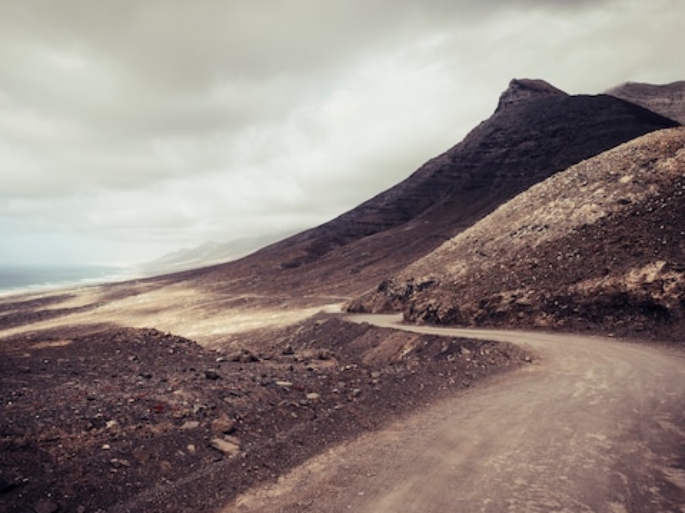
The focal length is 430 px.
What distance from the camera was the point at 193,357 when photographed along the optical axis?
14356 millimetres

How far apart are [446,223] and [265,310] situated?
33161mm

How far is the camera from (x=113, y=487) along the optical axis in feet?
20.1

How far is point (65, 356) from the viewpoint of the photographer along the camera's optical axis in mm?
13137

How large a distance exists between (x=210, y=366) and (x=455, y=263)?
2222 centimetres

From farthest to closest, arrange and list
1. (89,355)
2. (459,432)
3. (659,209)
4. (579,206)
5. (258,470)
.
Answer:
(579,206)
(659,209)
(89,355)
(459,432)
(258,470)

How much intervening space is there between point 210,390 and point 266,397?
50.4 inches

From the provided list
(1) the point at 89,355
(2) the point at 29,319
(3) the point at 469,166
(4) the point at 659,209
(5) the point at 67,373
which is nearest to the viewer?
(5) the point at 67,373

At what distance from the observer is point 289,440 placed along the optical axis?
26.4ft

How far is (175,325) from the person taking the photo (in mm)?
47247

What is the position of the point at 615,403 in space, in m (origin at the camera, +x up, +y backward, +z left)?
(-3.45, -9.66, -6.36)

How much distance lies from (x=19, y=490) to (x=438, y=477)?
6.01 metres

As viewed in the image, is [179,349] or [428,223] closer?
[179,349]

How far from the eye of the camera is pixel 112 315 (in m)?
59.0

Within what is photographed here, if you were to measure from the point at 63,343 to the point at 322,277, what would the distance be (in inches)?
1749

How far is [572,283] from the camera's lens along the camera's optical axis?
21139 millimetres

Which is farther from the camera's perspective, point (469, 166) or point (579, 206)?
point (469, 166)

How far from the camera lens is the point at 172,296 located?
6938 centimetres

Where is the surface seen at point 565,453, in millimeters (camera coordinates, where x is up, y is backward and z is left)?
(-3478, -7271, -3920)

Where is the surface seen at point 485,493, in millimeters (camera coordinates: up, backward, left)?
(-3513, -6107, -2111)

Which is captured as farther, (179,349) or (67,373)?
(179,349)

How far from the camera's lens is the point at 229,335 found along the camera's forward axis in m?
37.8

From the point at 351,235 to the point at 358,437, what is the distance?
7152 centimetres
